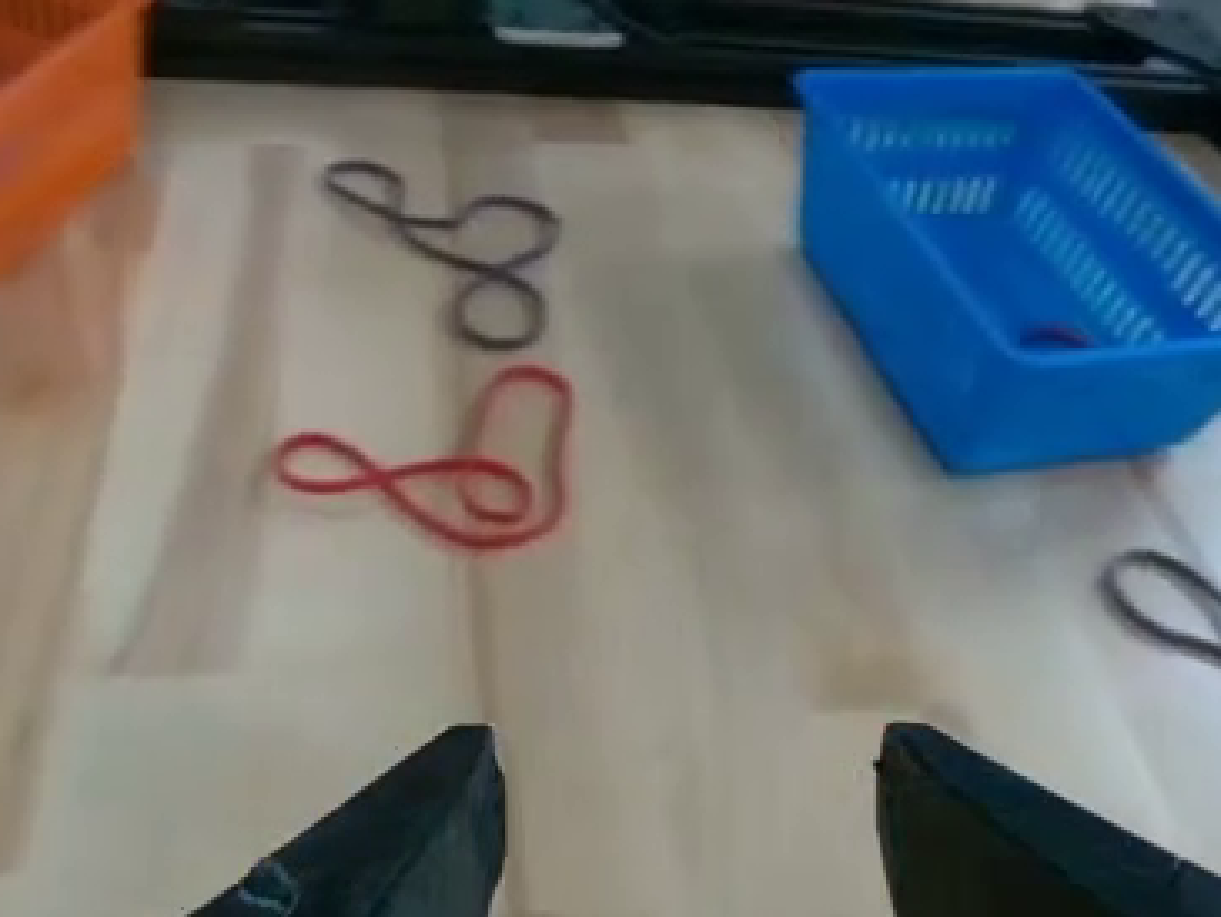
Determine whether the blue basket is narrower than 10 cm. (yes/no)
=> no
